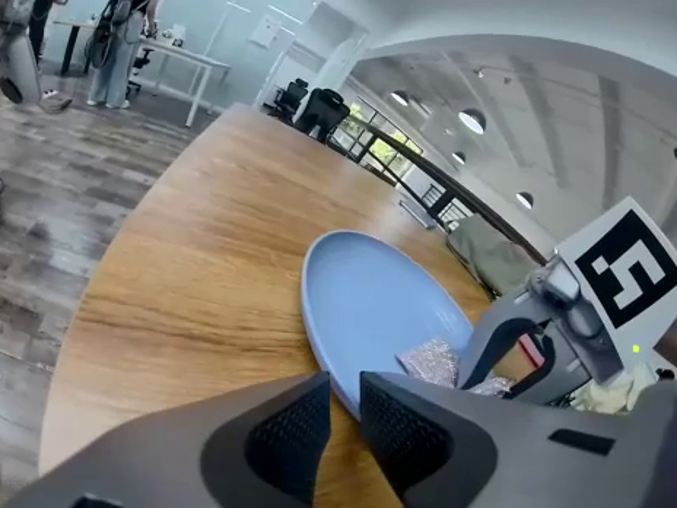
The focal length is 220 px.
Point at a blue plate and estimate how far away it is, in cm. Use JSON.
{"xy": [371, 304], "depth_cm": 20.6}
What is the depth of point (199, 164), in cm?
23.0
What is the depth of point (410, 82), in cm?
417.0
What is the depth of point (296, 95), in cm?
371.9
